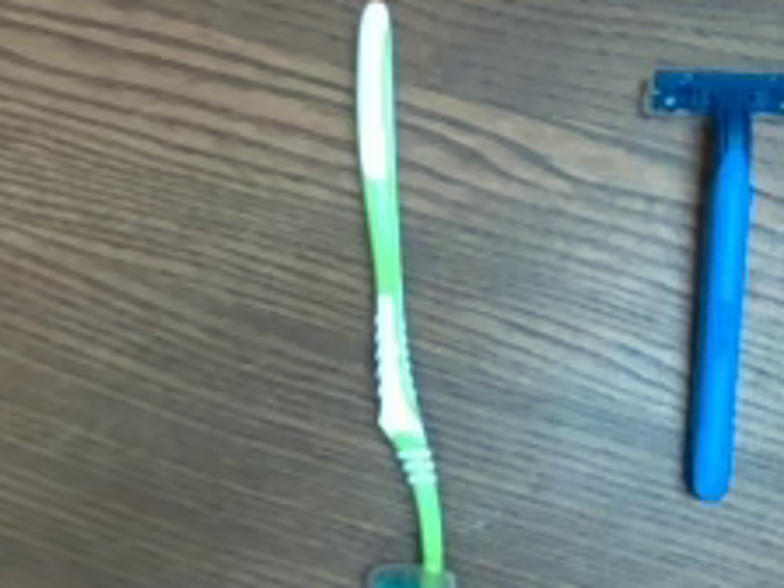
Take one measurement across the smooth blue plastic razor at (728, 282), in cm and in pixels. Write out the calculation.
Real size ≈ 10.8 cm
Edge pixels: (728, 75), (728, 484)
Size in pixels = 484 − 75 = 409 px
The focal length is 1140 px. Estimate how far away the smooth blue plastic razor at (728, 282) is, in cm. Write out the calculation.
Depth = focal length × real size ÷ size in pixels = 1140 × 10.8 ÷ 409 = 30.1 cm
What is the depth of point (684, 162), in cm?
31.0
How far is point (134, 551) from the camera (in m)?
0.32
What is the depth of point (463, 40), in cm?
31.3
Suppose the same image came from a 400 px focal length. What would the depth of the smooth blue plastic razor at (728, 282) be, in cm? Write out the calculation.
Depth = focal length × real size ÷ size in pixels = 400 × 10.8 ÷ 409 = 10.6 cm
